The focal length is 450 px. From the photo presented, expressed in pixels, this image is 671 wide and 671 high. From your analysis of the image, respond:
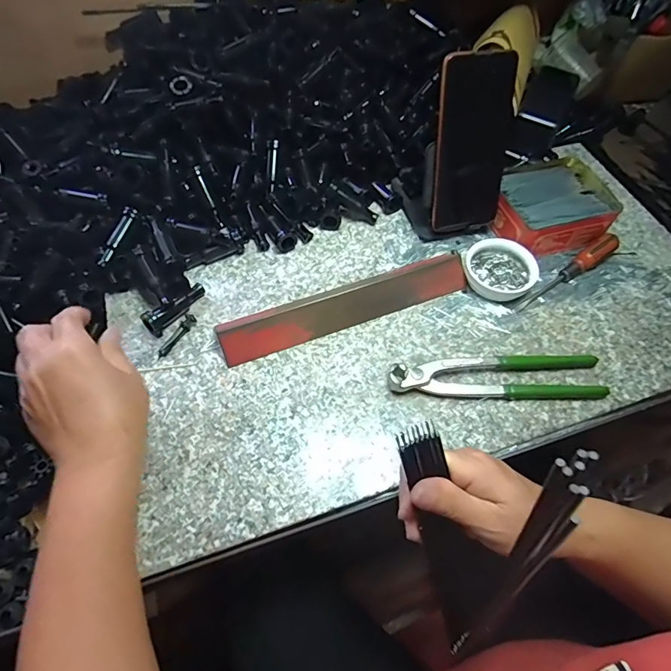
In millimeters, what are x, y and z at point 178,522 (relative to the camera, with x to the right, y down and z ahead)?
(-122, 146, 348)

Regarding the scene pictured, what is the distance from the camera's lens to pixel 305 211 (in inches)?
20.27

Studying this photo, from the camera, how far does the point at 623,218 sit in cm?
55.5

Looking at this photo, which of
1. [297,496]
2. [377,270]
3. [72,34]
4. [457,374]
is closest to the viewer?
[297,496]

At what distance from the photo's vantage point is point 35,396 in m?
0.294

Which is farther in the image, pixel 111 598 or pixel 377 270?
pixel 377 270

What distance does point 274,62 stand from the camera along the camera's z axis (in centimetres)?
52.7

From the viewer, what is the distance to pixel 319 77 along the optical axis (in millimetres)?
538

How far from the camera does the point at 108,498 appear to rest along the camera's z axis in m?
0.268

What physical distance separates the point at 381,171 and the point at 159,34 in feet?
1.039

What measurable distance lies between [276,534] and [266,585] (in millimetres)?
174

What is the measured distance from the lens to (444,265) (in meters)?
0.474

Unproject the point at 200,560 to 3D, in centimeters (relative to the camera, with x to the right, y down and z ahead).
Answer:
(-10.1, 16.8, 33.5)

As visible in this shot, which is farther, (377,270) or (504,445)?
(377,270)

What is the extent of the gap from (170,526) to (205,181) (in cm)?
34.3

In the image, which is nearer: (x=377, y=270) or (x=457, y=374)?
(x=457, y=374)

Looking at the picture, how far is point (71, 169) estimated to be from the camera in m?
0.454

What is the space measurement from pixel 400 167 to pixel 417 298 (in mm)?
192

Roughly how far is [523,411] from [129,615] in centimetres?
34.1

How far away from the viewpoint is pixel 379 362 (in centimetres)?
43.0

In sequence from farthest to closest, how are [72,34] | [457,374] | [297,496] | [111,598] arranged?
[72,34]
[457,374]
[297,496]
[111,598]

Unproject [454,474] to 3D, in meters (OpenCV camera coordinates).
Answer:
(0.080, 0.093, 0.300)

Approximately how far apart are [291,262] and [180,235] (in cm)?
12.2
